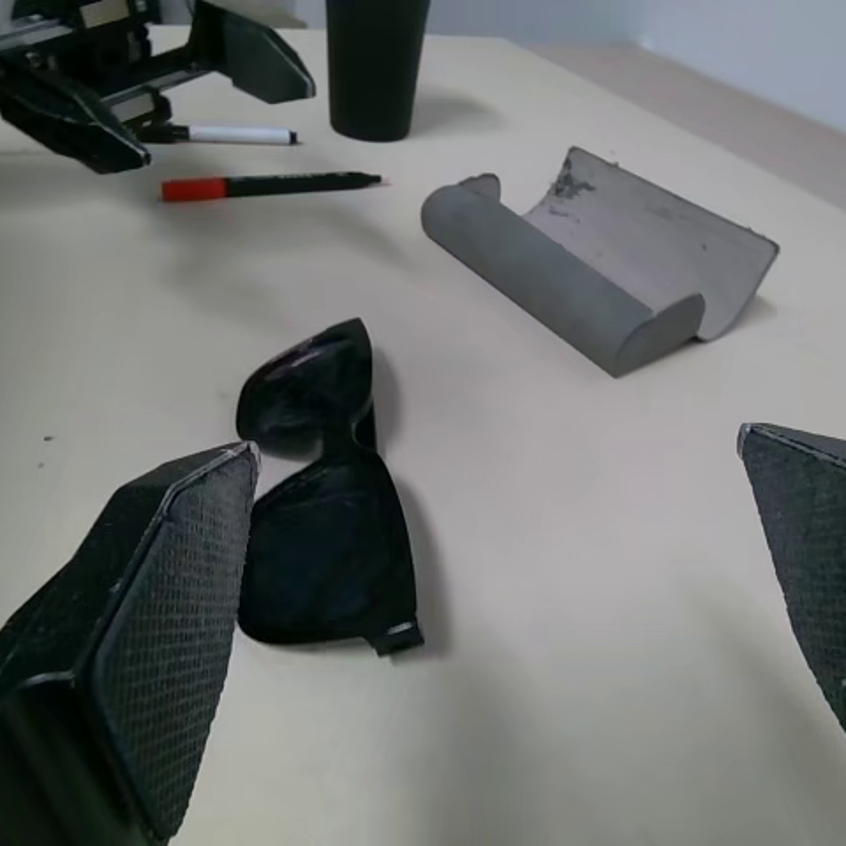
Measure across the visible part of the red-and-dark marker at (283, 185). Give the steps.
Actual size ≈ 13.1 cm
Endpoints: (160, 191), (379, 181)
Size in the image = √((379 − 160)² + (191 − 181)²) = 219 px
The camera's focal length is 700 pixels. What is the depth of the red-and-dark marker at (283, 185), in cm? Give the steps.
Distance from the camera = focal length × actual size / size in the image = 700 × 13.1 / 219 = 41.9 cm
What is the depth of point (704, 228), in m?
0.36
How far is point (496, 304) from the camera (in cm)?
34.5
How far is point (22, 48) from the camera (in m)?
0.27
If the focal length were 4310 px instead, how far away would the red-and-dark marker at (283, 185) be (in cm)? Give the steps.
Distance from the camera = focal length × actual size / size in the image = 4310 × 13.1 / 219 = 257.8 cm
